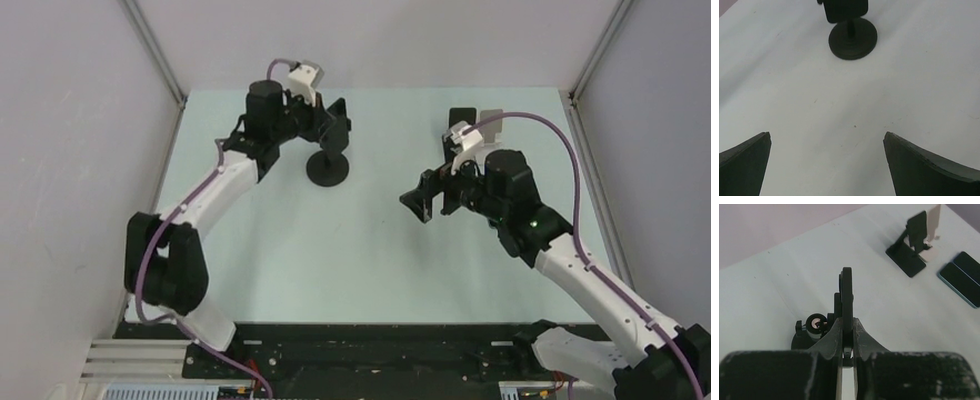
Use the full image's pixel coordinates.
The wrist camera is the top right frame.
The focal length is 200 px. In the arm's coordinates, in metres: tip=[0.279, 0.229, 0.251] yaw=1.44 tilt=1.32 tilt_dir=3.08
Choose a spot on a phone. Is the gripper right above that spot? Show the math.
Phone: pixel (846, 5)
Spot straight below the gripper: (860, 174)
Offset right in the image ≈ 0.011 m (measured in the arm's xy plane; from this camera angle, the point appears left of the landing spot)
Offset up in the image ≈ 0.246 m
Image right, in the arm's axes = (cos(yaw), sin(yaw)) = (cos(1.44), sin(1.44)) = (0.130, 0.991)
Image up, in the arm's axes = (-sin(yaw), cos(yaw)) = (-0.991, 0.130)
Move = offset right × image right + offset up × image up = 0.011 × (0.130, 0.991) + 0.246 × (-0.991, 0.130) = (-0.242, 0.043) m
Goal = tip + move = (0.279, 0.229) + (-0.242, 0.043) = (0.037, 0.272) m
Distance to move = √((-0.242)² + 0.043²) = 0.246 m
Lined up (within 0.02 m)? 0.246 ≥ 0.02, so no
